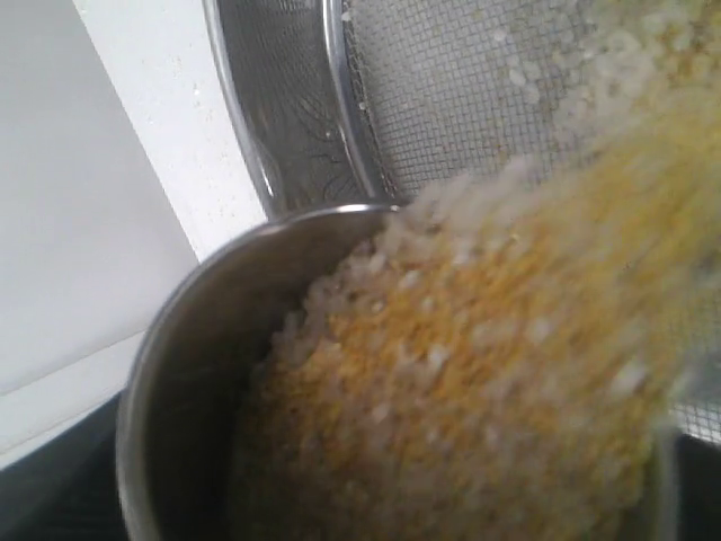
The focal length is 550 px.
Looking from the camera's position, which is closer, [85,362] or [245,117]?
[245,117]

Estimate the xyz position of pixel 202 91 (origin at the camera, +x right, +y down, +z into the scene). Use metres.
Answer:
(-0.090, -0.089, 0.321)

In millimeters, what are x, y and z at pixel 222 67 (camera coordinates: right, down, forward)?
(-42, -56, 174)

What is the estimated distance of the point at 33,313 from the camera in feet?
2.501

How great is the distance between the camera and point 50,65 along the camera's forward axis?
2.768 ft

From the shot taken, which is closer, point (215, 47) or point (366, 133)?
point (215, 47)

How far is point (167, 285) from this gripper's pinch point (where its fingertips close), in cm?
79.9

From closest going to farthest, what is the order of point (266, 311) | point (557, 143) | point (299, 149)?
point (266, 311)
point (557, 143)
point (299, 149)

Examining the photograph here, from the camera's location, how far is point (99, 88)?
875 millimetres

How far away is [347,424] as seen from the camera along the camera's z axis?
0.280 feet

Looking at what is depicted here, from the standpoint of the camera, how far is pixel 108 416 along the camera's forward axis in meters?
0.079

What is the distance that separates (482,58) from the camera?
0.155m

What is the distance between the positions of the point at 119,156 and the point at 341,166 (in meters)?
0.768

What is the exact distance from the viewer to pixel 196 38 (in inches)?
11.85

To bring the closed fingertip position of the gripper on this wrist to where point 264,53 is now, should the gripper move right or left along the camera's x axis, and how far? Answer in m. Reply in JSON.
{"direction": "left", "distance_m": 0.032}

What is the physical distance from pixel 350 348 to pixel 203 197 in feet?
1.036

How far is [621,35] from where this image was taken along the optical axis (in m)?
0.126

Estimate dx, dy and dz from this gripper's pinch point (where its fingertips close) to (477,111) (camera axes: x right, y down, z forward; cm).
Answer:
(3.3, -7.1, 4.3)

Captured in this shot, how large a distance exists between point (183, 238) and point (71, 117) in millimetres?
240

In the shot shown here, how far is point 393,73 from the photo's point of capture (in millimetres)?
182

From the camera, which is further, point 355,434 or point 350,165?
point 350,165

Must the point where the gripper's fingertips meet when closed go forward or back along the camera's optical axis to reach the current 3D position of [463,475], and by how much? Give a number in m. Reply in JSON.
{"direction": "back", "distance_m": 0.047}

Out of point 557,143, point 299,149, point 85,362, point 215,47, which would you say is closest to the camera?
point 557,143

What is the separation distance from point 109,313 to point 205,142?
559 mm

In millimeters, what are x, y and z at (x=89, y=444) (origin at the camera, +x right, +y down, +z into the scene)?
(-34, 25, 72)

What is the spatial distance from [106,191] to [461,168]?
79.2 centimetres

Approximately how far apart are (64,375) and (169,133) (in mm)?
527
